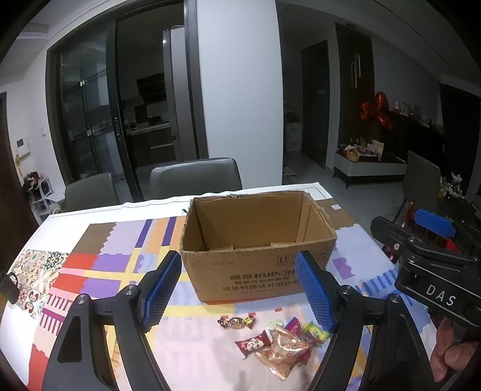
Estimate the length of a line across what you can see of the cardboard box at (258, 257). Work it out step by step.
True size ~ 19.9 cm
Edges: (254, 194), (262, 298)
Apparent size = sqrt((262 - 254)**2 + (298 - 194)**2) = 104 px
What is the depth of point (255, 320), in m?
0.283
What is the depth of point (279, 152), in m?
1.419
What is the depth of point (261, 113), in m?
1.238
